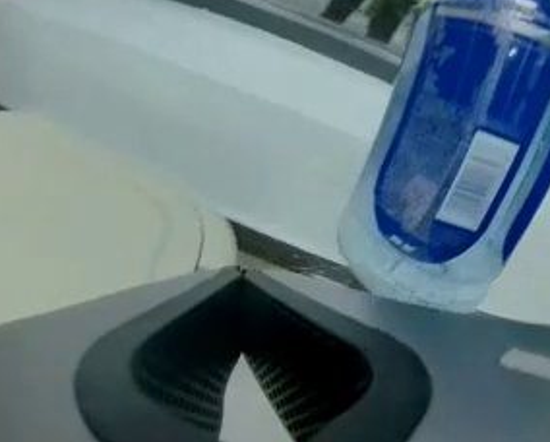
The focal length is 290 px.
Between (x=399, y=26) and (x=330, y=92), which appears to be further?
(x=399, y=26)

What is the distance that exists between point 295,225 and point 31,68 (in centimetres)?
62.5

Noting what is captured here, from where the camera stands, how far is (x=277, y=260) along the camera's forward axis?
26.56 inches

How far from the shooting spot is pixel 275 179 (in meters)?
0.502

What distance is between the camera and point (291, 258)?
0.658m

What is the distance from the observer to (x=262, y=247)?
0.650 m

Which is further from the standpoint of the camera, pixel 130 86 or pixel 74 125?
pixel 74 125

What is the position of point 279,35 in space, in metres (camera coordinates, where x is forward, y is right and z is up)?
(0.555, 0.019, 0.399)

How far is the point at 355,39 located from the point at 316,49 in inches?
4.05

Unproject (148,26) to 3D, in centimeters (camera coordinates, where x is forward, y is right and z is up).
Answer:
(40.7, -22.4, 33.6)

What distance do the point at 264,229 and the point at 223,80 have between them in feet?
1.034

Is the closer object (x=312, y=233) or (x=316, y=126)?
(x=316, y=126)

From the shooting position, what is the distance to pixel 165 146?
0.493 meters

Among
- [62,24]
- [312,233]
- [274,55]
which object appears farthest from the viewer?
[312,233]

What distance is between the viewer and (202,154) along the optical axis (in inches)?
19.28

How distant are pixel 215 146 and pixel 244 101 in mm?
103

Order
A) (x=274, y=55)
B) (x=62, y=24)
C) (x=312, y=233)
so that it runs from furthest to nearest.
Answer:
1. (x=312, y=233)
2. (x=274, y=55)
3. (x=62, y=24)

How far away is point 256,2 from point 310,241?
21.16 inches

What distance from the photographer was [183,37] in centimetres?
42.1

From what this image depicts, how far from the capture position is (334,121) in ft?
1.374

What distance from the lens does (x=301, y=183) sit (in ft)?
1.634

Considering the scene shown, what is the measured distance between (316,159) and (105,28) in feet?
1.372

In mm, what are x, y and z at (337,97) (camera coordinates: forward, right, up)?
(469, 113, 205)
